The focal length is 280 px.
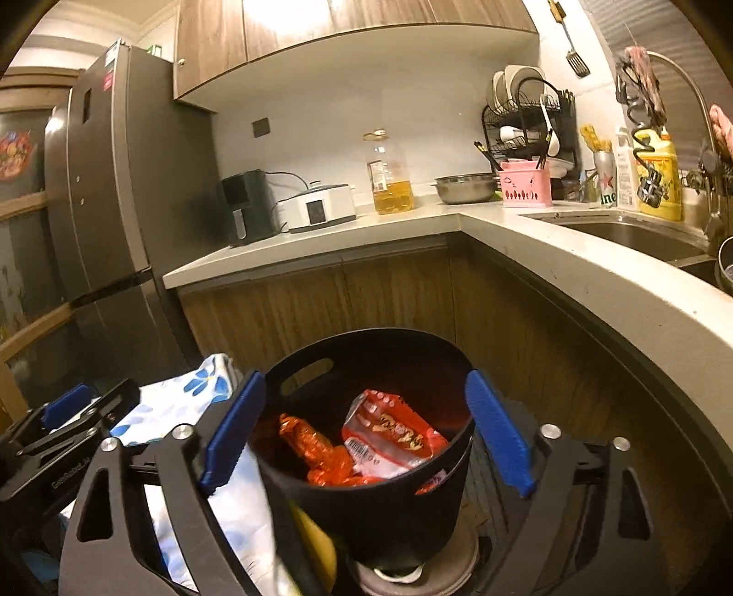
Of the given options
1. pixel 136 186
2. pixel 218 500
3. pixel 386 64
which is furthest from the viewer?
pixel 386 64

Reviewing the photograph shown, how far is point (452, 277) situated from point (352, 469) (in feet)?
2.036

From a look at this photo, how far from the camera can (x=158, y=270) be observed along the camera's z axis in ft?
2.633

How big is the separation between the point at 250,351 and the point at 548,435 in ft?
3.213

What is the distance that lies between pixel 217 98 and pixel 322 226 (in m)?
0.874

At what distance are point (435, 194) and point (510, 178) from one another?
53.8 centimetres

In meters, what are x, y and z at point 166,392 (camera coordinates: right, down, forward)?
(-0.387, 0.182, 0.427)

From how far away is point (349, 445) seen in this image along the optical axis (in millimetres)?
316

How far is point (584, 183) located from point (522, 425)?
3.460ft

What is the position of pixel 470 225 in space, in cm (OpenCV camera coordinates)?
(24.0, -16.7, 61.3)

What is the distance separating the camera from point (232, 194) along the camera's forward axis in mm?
1040

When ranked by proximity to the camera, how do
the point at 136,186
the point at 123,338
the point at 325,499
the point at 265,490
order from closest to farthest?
the point at 325,499 < the point at 265,490 < the point at 136,186 < the point at 123,338

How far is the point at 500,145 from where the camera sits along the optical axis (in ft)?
3.332

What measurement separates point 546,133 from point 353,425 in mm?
1035

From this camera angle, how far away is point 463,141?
1.130 metres

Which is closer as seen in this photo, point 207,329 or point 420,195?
point 207,329

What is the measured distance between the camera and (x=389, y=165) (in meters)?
1.000

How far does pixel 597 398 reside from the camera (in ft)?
0.733

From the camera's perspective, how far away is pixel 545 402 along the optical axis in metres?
0.368

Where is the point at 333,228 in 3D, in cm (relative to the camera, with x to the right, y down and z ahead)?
(-10.1, -21.3, 85.1)

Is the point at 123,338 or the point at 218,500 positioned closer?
the point at 218,500

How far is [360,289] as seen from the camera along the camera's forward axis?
0.816 meters

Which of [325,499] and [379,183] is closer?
[325,499]
